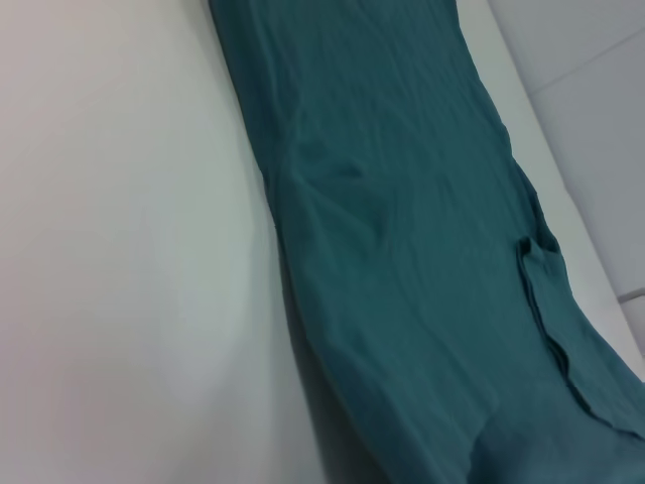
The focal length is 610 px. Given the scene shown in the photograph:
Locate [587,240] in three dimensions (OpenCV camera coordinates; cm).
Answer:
(40.0, -0.9, 91.5)

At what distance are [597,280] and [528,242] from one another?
32.9cm

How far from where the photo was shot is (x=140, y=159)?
23.5 centimetres

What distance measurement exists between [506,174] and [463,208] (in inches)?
5.96

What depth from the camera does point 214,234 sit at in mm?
253

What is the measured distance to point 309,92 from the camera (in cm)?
35.8

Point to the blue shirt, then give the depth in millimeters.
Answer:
(403, 232), 378 millimeters

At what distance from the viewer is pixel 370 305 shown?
0.315m

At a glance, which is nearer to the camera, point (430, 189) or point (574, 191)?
point (430, 189)

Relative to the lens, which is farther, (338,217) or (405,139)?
(405,139)

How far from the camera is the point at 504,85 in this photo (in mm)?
919

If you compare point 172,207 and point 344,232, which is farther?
point 344,232

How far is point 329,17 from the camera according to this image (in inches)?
17.17

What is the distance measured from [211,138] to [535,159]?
688 millimetres

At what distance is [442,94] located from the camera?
58.5cm

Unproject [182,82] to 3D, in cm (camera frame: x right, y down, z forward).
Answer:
(-6.0, -7.4, 27.6)

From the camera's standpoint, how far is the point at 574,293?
0.685m

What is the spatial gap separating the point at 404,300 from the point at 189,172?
5.92 inches
